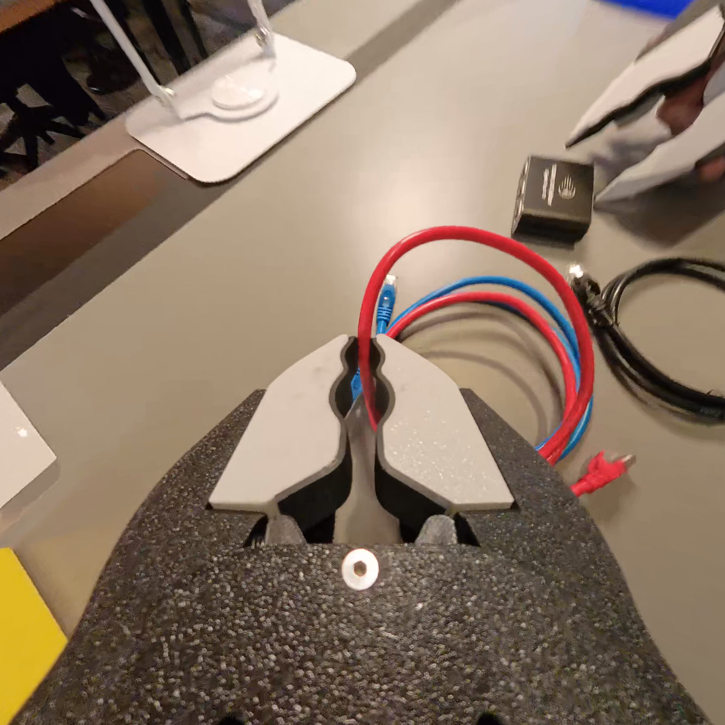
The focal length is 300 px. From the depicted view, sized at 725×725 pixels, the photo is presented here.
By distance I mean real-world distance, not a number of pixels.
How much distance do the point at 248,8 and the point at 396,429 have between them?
3424 millimetres

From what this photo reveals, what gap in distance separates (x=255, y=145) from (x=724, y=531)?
46.3cm

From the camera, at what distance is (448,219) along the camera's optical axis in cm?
26.4

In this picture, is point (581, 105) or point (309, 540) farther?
point (581, 105)

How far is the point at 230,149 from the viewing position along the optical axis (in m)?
0.308

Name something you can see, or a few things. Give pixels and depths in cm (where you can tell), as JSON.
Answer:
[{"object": "red cord", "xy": [471, 231]}, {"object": "switch", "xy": [555, 200], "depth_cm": 23.6}, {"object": "yellow sheet", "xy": [23, 635], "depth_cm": 15.4}, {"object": "blue cord", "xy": [490, 280]}, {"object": "grey table", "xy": [235, 313], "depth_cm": 24.2}, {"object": "red plug", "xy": [602, 471], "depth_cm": 17.4}]

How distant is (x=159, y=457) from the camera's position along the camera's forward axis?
8.04 inches

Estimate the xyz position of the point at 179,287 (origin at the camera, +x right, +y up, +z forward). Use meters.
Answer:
(-0.153, 0.062, 0.254)

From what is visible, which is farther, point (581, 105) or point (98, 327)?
point (581, 105)

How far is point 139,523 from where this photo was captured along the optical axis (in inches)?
2.35

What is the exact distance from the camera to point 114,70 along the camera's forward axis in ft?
4.941

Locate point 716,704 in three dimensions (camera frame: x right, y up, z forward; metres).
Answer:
(0.170, -0.164, 0.146)

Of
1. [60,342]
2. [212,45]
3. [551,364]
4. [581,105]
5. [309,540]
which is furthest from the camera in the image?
[212,45]

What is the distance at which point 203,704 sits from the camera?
37 mm

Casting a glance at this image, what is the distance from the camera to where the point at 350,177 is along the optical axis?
0.289 meters

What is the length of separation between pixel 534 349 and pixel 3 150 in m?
2.588

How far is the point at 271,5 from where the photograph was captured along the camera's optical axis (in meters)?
2.175

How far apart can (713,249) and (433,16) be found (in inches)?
16.42
